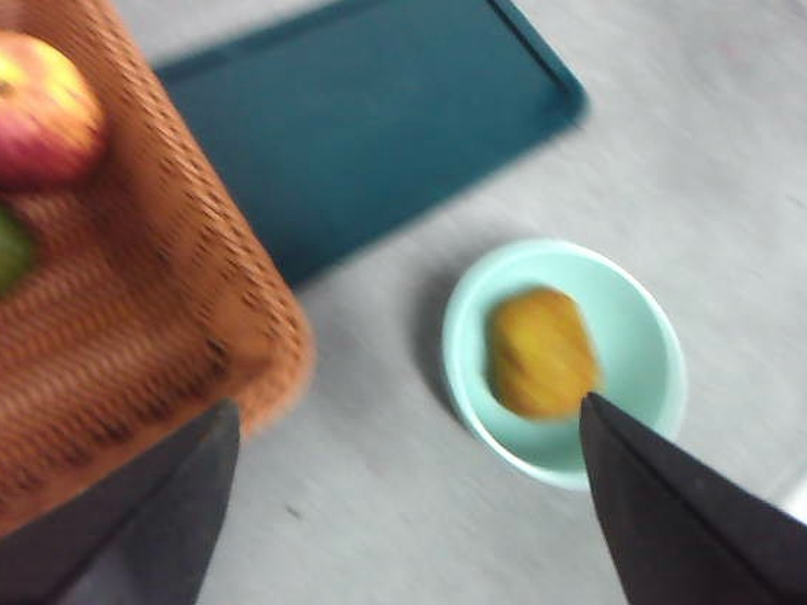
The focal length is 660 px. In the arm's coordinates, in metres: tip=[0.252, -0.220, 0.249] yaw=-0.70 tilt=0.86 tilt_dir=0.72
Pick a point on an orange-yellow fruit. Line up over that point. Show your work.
Orange-yellow fruit: at (544, 368)
Going straight down, the gripper lands at: (338, 535)
Offset right in the image ≈ 0.097 m
Offset up in the image ≈ 0.075 m
Image right, in the arm's axes = (cos(yaw), sin(yaw)) = (cos(-0.70), sin(-0.70)) = (0.765, -0.644)
Image up, in the arm's axes = (-sin(yaw), cos(yaw)) = (0.644, 0.765)
Move = offset right × image right + offset up × image up = 0.097 × (0.765, -0.644) + 0.075 × (0.644, 0.765) = (0.123, -0.005) m
Goal = tip + move = (0.252, -0.220) + (0.123, -0.005) = (0.375, -0.225) m
Distance to move = √(0.123² + (-0.005)²) = 0.123 m
Already lined up (within 0.02 m)? 0.123 ≥ 0.02, so no
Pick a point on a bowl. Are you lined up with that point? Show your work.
Bowl: at (631, 335)
Going straight down, the gripper lands at: (338, 535)
Offset right in the image ≈ 0.151 m
Offset up in the image ≈ 0.098 m
Image right, in the arm's axes = (cos(yaw), sin(yaw)) = (cos(-0.70), sin(-0.70)) = (0.765, -0.644)
Image up, in the arm's axes = (-sin(yaw), cos(yaw)) = (0.644, 0.765)
Move = offset right × image right + offset up × image up = 0.151 × (0.765, -0.644) + 0.098 × (0.644, 0.765) = (0.179, -0.022) m
Goal = tip + move = (0.252, -0.220) + (0.179, -0.022) = (0.431, -0.242) m
Distance to move = √(0.179² + (-0.022)²) = 0.180 m
Lined up (within 0.02 m)? 0.180 ≥ 0.02, so no
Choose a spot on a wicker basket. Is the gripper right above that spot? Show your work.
Wicker basket: at (154, 313)
Going straight down, the gripper lands at: (338, 535)
Offset right in the image ≈ -0.099 m
Offset up in the image ≈ 0.100 m
Image right, in the arm's axes = (cos(yaw), sin(yaw)) = (cos(-0.70), sin(-0.70)) = (0.765, -0.644)
Image up, in the arm's axes = (-sin(yaw), cos(yaw)) = (0.644, 0.765)
Move = offset right × image right + offset up × image up = -0.099 × (0.765, -0.644) + 0.100 × (0.644, 0.765) = (-0.011, 0.140) m
Goal = tip + move = (0.252, -0.220) + (-0.011, 0.140) = (0.241, -0.080) m
Distance to move = √((-0.011)² + 0.140²) = 0.140 m
Lined up (within 0.02 m)? 0.140 ≥ 0.02, so no
